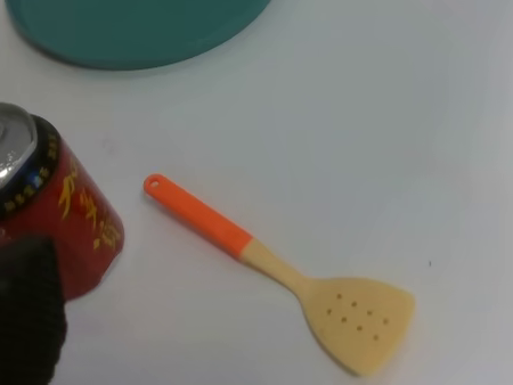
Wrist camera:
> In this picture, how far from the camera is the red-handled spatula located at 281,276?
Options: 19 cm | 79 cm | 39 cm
39 cm
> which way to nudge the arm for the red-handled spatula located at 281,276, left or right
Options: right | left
left
